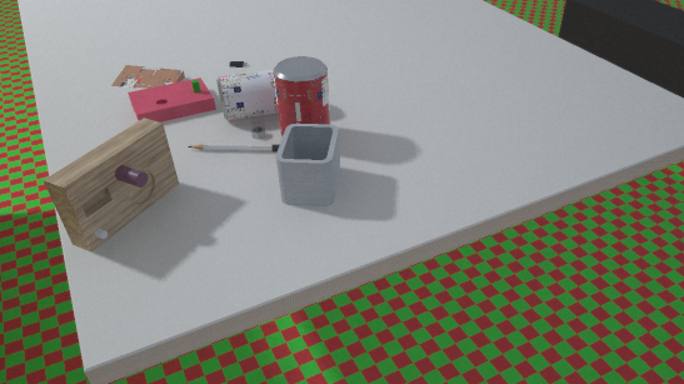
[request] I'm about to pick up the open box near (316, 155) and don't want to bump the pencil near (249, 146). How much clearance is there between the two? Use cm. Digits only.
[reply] 4
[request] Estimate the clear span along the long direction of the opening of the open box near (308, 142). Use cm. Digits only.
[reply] 8
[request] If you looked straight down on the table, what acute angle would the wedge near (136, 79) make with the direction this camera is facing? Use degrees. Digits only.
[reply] 74
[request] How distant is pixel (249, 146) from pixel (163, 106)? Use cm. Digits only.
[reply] 18
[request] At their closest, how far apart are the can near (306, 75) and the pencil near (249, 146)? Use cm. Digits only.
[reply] 1
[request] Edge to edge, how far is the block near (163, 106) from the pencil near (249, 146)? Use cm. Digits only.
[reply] 10
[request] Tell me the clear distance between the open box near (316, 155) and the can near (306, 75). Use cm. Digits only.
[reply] 4
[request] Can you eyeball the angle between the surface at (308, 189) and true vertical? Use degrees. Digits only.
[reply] 0
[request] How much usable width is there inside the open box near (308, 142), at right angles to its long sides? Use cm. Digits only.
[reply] 6
